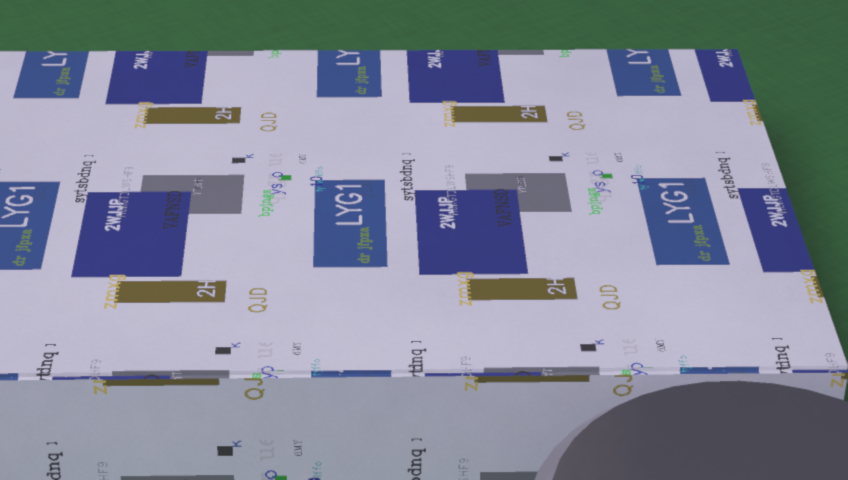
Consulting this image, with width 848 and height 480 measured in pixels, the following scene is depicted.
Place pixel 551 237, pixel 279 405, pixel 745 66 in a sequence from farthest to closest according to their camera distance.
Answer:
1. pixel 745 66
2. pixel 551 237
3. pixel 279 405

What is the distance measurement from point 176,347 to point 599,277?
9.1 centimetres

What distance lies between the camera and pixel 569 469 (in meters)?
0.370

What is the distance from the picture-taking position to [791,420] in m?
0.383

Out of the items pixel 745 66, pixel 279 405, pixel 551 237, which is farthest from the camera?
pixel 745 66

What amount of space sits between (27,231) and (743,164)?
0.164 metres

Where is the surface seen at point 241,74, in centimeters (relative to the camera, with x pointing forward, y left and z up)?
(49.8, 4.5, 4.1)

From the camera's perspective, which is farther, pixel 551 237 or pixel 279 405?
pixel 551 237

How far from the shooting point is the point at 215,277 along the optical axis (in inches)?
16.68

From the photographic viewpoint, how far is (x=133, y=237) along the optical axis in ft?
1.431

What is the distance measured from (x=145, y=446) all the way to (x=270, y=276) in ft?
0.150

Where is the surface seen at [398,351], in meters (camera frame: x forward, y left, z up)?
(0.403, 0.005, -0.022)

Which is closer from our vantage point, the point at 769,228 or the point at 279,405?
the point at 279,405

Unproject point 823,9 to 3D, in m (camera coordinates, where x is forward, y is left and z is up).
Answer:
(0.605, -0.121, 0.070)

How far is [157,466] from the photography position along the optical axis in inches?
16.07

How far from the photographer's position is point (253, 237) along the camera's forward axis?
1.433 feet

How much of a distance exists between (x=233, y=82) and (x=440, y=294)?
103 millimetres

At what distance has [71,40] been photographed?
0.581m

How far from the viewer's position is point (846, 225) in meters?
0.505

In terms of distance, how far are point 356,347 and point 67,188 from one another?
3.51 inches

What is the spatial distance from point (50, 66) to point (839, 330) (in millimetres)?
203

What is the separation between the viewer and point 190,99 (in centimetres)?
48.7
